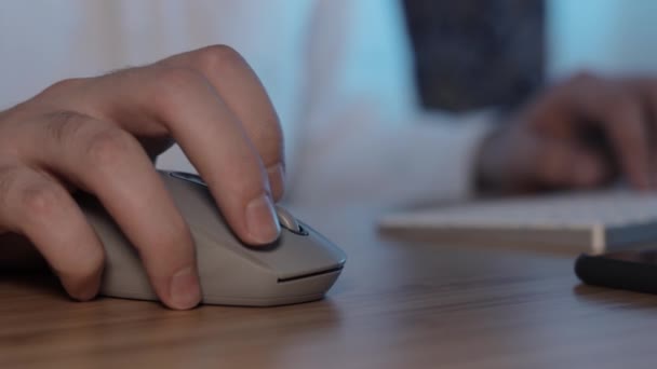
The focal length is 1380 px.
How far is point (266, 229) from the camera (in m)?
0.490
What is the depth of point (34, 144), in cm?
50.4
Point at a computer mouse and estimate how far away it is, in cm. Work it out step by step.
Location: (223, 254)
Endpoints: (97, 234), (339, 271)
Span in pixels = sqrt((339 - 97)^2 + (271 - 234)^2) = 245 px
True span: about 8.8 cm
Depth = focal length * true span / span in pixels = 1380 * 8.8 / 245 = 49.6 cm
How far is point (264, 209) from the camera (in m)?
0.494
